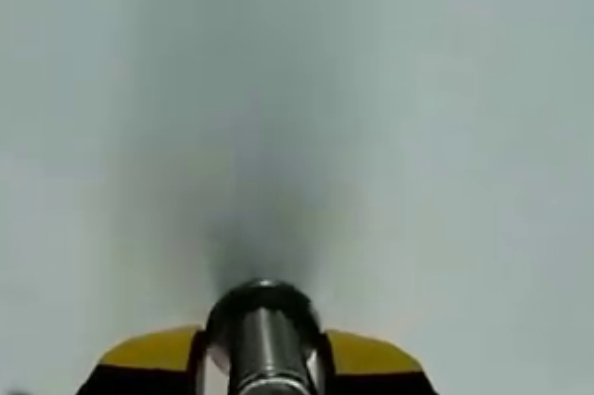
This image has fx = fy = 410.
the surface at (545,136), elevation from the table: 0.0 cm.
